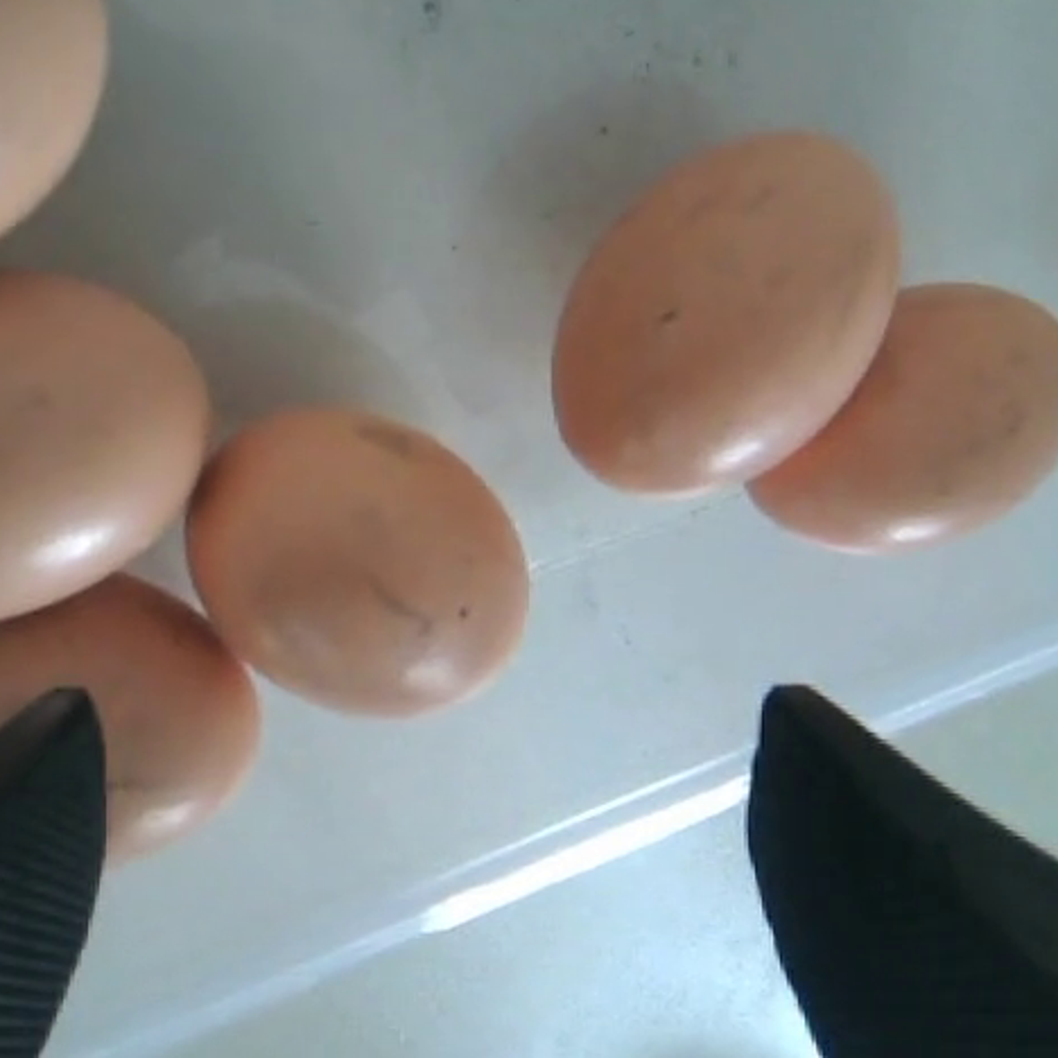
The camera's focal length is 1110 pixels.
### For my lab report, what is the width of the brown egg at (724, 322)?
[A] 12.1 cm
[B] 5.8 cm
[C] 1.3 cm
[D] 2.8 cm
B

